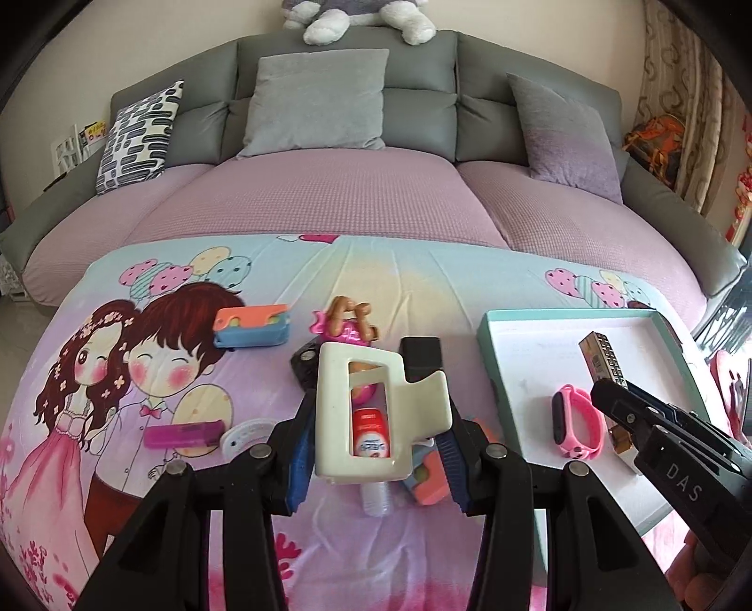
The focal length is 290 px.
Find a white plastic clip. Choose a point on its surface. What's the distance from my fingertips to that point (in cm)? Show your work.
Where the fingertips would meet: at (374, 398), depth ≈ 13.1 cm
White plastic clip: at (419, 412), depth ≈ 10.1 cm
Ahead = object depth - fingertip depth = 10.1 - 13.1 = -3.0 cm
Right of the fingertips ≈ 1.6 cm
Down from the fingertips ≈ -0.3 cm
Total distance = √(ahead² + right² + down²) = √((-3.0)² + 1.6² + (-0.3)²) = 3.4 cm
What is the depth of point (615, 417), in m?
0.11
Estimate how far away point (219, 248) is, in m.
0.34
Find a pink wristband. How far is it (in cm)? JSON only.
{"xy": [570, 397], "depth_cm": 20.0}
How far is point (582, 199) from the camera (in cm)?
57.0
